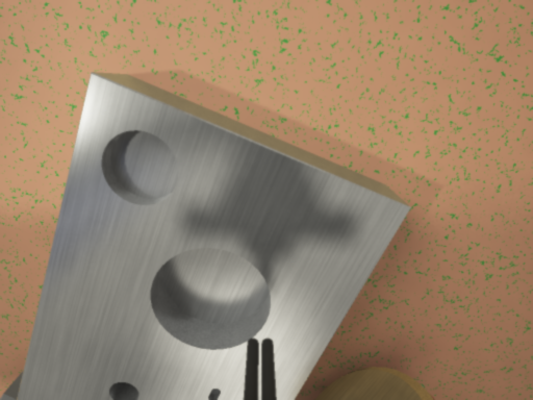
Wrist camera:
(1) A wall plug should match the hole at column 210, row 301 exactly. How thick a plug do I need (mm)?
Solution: 51 millimeters
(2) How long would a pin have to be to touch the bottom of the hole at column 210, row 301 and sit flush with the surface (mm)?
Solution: 18 millimeters
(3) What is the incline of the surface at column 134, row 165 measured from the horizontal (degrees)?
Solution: 0 deg
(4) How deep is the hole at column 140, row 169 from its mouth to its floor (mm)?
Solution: 8 millimeters
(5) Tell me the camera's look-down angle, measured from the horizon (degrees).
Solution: 71 deg
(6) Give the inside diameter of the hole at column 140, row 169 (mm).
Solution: 28 millimeters
